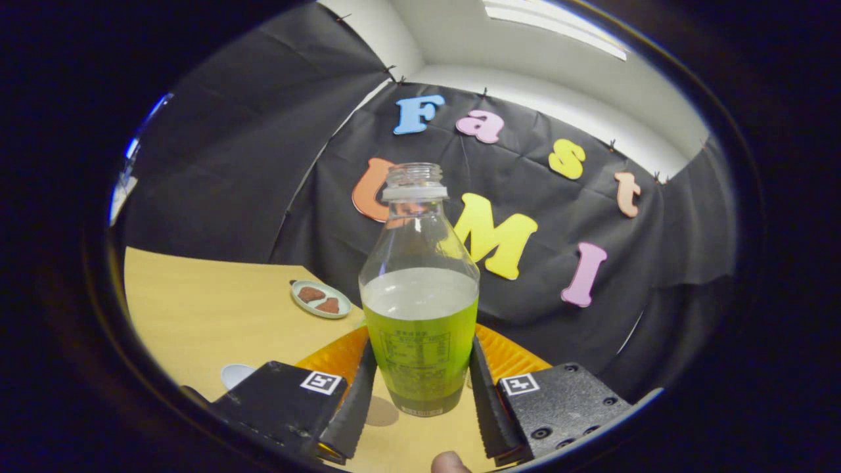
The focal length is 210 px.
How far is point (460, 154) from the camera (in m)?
0.879
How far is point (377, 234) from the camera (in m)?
0.847
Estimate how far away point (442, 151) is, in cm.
89.2
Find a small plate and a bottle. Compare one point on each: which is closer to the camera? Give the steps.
Small plate: at (331, 293), depth ≈ 72.4 cm
Bottle: at (418, 274), depth ≈ 9.4 cm
Compare the depths: 9.4 < 72.4
Closer to the camera: bottle
